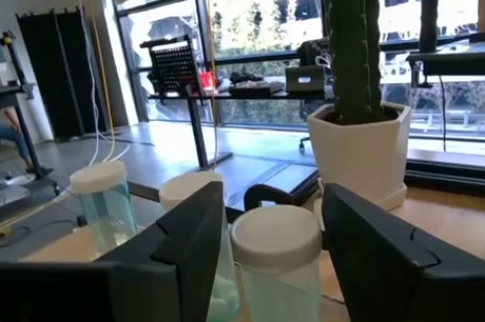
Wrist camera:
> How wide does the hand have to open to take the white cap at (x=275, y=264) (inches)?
1.0 inches
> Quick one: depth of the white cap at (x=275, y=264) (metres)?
0.092 metres
